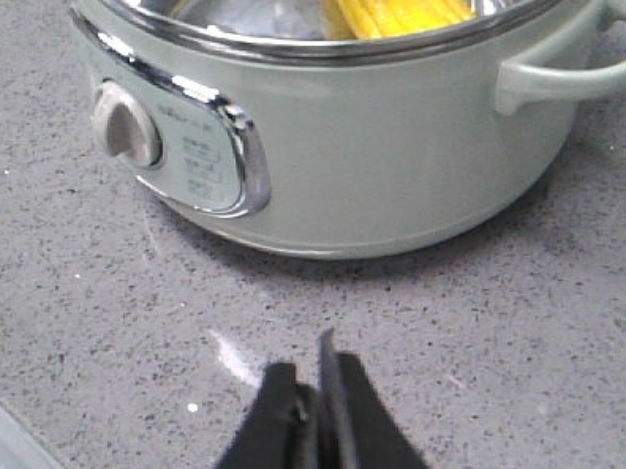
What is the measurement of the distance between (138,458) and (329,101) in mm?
167

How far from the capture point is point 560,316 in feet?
1.174

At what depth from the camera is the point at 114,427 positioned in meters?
0.333

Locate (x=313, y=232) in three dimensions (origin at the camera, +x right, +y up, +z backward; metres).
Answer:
(0.000, 0.001, -0.336)

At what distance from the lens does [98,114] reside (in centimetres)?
32.3

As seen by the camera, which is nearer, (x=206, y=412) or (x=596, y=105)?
(x=206, y=412)

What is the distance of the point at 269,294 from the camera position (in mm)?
371

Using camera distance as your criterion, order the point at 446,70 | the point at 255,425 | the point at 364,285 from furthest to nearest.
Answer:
the point at 364,285 → the point at 446,70 → the point at 255,425

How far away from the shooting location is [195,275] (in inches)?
14.96

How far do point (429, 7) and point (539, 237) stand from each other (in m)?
0.125

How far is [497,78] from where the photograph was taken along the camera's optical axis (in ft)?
0.947

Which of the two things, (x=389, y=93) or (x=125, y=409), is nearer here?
(x=389, y=93)

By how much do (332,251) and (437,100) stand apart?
9.1 cm

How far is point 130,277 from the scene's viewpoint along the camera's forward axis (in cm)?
38.1

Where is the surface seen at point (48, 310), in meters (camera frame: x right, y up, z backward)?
(-0.126, -0.036, -0.371)

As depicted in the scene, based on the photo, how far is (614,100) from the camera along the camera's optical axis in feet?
1.460

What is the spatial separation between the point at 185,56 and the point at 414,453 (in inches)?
8.82

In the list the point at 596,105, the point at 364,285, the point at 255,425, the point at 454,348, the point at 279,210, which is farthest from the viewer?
the point at 596,105

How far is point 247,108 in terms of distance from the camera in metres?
0.287

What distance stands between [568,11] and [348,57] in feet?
0.296

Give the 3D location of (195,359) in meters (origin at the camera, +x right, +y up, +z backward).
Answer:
(-0.053, -0.056, -0.352)

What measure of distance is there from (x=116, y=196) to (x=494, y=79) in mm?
216

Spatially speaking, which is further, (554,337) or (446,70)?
(554,337)
